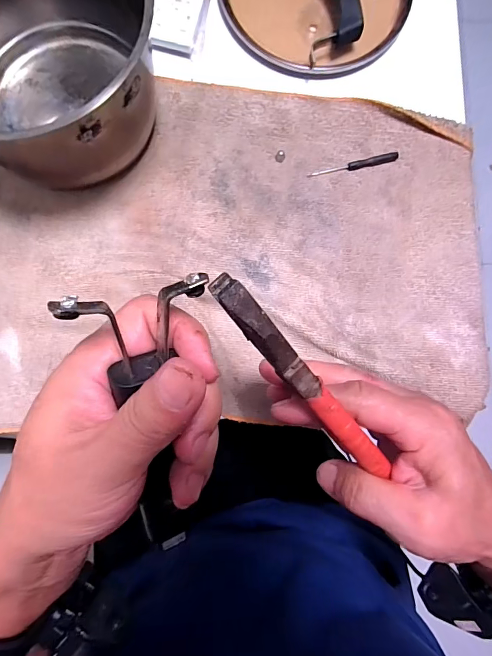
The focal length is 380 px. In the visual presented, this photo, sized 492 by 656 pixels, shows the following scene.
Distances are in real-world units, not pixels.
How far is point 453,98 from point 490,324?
3.274 ft

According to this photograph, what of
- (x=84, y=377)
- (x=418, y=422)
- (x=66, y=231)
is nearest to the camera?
(x=84, y=377)

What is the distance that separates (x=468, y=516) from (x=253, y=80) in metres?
0.376

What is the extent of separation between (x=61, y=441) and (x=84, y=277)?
0.666 ft

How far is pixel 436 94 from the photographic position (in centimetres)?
34.9

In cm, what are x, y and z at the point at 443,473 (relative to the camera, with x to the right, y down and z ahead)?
(10.4, 7.6, 20.1)

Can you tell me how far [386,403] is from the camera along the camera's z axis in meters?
0.208

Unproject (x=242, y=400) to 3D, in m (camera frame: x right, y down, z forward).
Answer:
(-0.003, 0.060, 0.313)

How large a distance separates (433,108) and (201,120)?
21.0 cm

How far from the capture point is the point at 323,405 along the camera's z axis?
198 mm

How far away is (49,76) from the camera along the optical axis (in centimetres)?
34.2

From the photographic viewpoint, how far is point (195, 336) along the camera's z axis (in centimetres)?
17.0

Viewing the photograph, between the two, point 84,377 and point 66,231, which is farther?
point 66,231

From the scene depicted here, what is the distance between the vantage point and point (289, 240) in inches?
13.13

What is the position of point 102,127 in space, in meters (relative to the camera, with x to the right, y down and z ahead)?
(-0.096, -0.135, 0.257)

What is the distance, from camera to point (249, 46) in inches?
13.99

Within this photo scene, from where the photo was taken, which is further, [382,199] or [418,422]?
[382,199]

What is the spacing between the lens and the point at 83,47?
34.4 centimetres

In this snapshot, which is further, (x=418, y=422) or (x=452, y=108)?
(x=452, y=108)

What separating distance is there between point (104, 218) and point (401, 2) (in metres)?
0.341

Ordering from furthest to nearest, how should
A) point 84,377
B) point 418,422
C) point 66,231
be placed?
1. point 66,231
2. point 418,422
3. point 84,377

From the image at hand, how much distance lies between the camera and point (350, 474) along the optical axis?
0.218 meters

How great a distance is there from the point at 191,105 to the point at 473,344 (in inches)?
12.88
